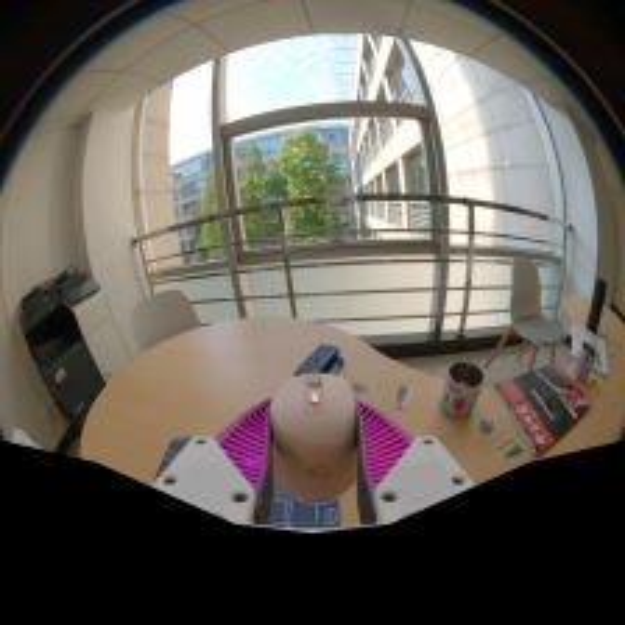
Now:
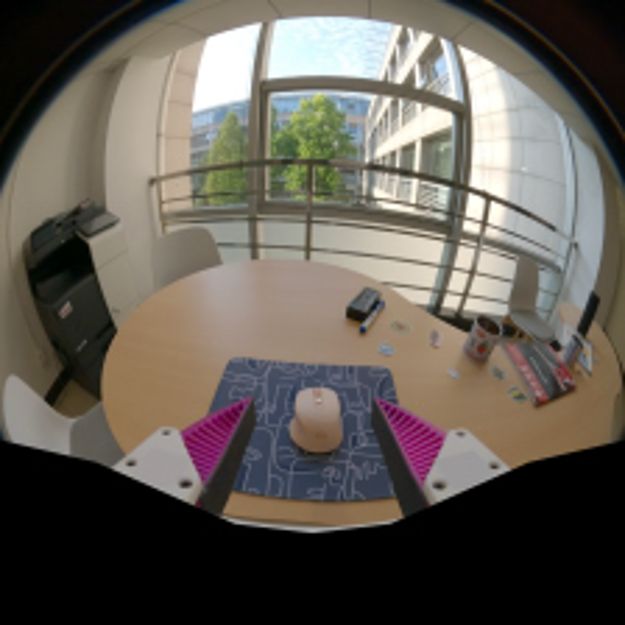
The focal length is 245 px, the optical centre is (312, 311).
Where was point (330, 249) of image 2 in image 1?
[314, 293]
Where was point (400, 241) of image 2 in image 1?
[386, 271]
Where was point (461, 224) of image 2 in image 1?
[448, 239]
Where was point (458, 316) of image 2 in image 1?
[461, 338]
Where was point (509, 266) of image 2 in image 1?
[505, 271]
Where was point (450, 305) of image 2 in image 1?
[450, 328]
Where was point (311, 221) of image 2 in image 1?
[289, 266]
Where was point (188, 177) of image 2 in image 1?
[167, 235]
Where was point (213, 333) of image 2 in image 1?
[165, 409]
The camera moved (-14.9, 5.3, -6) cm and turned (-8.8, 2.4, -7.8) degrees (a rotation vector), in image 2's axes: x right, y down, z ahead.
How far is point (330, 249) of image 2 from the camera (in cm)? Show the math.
In image 1: (314, 293)
Lens distortion: small
Without the rotation = (314, 293) rotated by (8.8, -2.4, 7.8) degrees = (309, 254)
Parallax in x = 309 - 330 = -21 px
Pixels from centre = 309 - 312 = -3 px
Depth = (focal length * move right - pixels from centre * move ahead) / parallax = (245 * (-14.9) - (-3) * (-6)) / (-21) = (-3650.5 - 18) / (-21) = -3668.5 / (-21) = 174.7 cm
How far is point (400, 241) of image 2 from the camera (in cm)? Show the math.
In image 1: (386, 271)
Lens distortion: too large to triangulate
Estimated depth ~ 166.5 cm
